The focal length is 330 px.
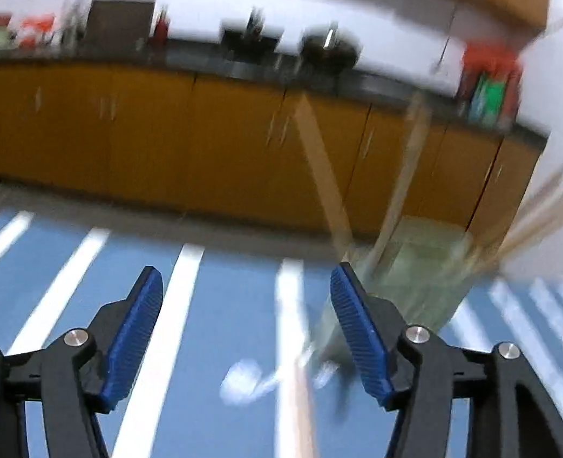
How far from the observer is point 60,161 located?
138.3 centimetres

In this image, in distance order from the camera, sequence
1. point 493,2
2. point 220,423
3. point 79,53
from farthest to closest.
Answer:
point 493,2 > point 79,53 > point 220,423

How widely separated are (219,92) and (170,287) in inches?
43.61

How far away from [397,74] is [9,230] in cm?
205.1

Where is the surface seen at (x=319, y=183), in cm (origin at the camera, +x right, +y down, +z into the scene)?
(17.9, -20.7, 153.6)

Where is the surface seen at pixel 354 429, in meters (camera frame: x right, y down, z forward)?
(0.074, 0.193, 0.272)

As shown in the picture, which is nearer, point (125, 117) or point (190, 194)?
point (125, 117)

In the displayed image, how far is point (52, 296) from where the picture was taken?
12.05 inches

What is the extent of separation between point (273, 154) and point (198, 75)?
476 millimetres

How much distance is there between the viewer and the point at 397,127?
1407mm

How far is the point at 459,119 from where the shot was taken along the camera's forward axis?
55.71 inches

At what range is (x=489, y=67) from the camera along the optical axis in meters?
1.562

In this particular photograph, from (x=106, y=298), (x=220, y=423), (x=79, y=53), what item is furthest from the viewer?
(x=79, y=53)

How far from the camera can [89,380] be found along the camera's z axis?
0.063 m

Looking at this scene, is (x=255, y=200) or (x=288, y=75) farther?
(x=255, y=200)

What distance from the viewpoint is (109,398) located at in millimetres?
61

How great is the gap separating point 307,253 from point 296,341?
126.2 cm

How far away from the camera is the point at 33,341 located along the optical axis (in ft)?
0.827

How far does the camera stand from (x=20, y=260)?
0.327 meters

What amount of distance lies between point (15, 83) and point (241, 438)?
1780 mm

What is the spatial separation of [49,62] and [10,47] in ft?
1.950

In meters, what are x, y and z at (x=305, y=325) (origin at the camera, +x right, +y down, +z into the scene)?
(0.029, 0.114, 0.380)

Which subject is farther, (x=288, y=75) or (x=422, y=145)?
(x=422, y=145)
